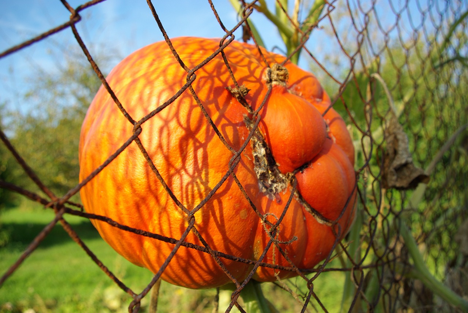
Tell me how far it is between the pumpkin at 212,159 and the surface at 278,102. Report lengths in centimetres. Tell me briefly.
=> The estimated distance from the surface at 278,102 to the pumpkin at 212,159 is 9.9 cm.
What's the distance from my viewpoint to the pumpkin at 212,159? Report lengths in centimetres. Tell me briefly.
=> Looking through the camera, the pumpkin at 212,159 is about 41.5 cm away.
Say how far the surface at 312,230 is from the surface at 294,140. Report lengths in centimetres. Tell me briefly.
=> The real-world distance between the surface at 312,230 and the surface at 294,140 is approximately 9.2 cm.
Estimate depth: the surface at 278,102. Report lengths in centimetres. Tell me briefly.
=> The camera sees the surface at 278,102 at a depth of 46.8 cm.
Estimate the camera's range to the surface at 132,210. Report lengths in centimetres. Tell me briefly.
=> The surface at 132,210 appears at a camera distance of 42.2 cm.
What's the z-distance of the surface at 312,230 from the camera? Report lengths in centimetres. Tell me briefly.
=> The surface at 312,230 is at a depth of 47.2 cm.
